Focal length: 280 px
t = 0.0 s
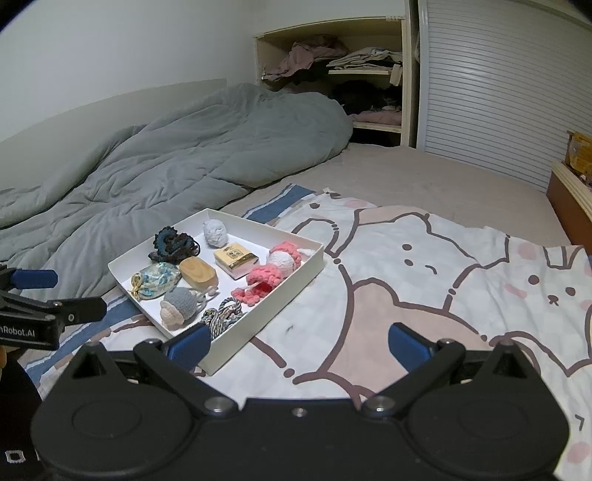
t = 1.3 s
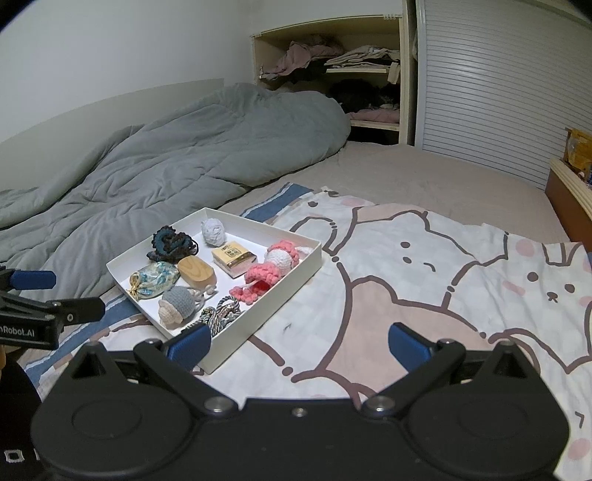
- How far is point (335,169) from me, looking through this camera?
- 882 millimeters.
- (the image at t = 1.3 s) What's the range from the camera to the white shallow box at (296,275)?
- 398 millimeters.
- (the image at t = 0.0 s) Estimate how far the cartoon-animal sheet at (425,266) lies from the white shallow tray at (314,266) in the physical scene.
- 192 millimeters.
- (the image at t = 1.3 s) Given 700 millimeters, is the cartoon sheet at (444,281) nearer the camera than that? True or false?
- True.
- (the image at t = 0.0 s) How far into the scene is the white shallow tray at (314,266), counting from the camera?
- 435 millimeters.
